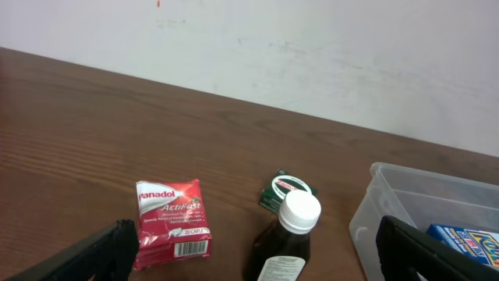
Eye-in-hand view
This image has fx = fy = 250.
Query: Moving forward 40cm along where it's aimed, does the hand stay short of the small green box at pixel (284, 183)?
Result: No
Query: Tell me the sideways distance I'd have to cover to line up with the container at pixel (426, 198).
Result: 22cm to the right
Query: Determine the axial distance between the fingertips and the container at pixel (426, 198).
Result: Roughly 18cm
Query: Along the tool's pointing axis, how far past the tip is the white cap?
Result: Roughly 8cm
Query: The small green box, left or right of the fingertips, and how much?
Result: 5cm to the right
Query: How far do I need to slide sideways to line up with the white cap?
Result: 4cm to the right
